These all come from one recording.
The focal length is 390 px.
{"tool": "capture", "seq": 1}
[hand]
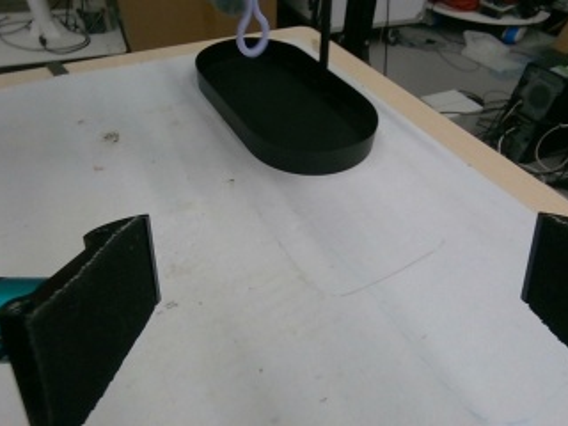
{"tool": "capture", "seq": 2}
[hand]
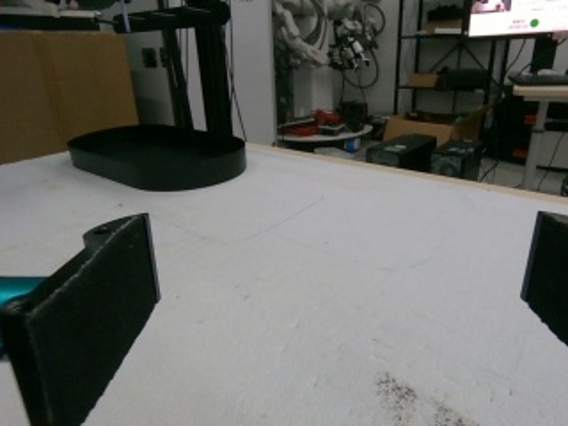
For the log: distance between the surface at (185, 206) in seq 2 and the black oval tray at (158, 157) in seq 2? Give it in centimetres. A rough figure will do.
22
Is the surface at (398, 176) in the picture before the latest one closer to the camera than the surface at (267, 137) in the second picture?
yes
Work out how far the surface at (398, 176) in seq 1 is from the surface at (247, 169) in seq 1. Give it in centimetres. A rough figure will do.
16
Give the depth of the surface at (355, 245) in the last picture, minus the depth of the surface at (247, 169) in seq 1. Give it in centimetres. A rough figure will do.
-11
